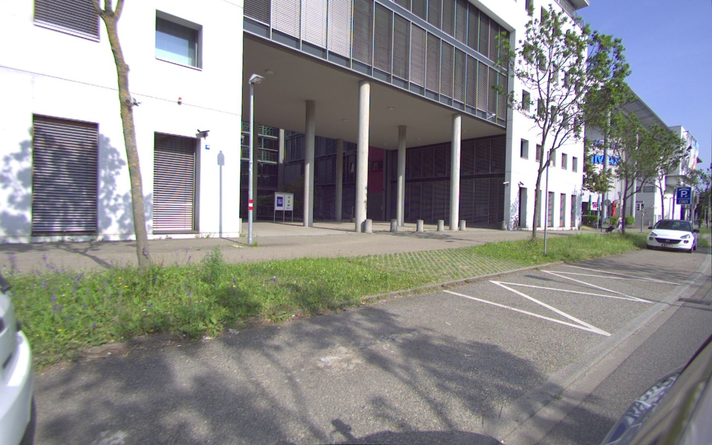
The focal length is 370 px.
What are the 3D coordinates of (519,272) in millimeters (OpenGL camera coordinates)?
(4211, -1301, -9229)

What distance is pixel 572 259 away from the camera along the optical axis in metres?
11.7

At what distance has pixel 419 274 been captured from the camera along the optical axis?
7625 mm

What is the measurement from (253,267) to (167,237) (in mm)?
5779

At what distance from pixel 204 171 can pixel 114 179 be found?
248 cm

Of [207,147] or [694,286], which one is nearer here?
[694,286]

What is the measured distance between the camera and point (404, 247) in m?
11.7

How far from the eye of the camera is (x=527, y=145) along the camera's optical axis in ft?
91.3

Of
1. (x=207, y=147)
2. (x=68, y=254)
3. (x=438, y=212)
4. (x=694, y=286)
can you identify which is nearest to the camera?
(x=68, y=254)

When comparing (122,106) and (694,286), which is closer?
(122,106)

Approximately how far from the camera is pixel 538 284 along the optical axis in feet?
25.6

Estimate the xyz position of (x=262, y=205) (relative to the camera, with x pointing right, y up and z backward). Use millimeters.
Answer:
(-9350, 1249, -38782)

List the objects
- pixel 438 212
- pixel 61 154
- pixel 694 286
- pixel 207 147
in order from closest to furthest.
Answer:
pixel 694 286 < pixel 61 154 < pixel 207 147 < pixel 438 212

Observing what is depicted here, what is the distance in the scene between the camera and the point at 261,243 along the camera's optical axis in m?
10.9

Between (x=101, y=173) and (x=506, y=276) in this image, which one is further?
(x=101, y=173)

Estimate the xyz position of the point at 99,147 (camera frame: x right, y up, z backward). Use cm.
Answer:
(-685, 186, -1000)

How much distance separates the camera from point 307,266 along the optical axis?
7.09m

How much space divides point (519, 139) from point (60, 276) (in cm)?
2750

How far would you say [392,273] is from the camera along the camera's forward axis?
6.81 meters

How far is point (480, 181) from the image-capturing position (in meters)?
29.7

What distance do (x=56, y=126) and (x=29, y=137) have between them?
2.32 feet

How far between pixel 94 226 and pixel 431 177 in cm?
2733

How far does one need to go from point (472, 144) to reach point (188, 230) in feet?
80.0
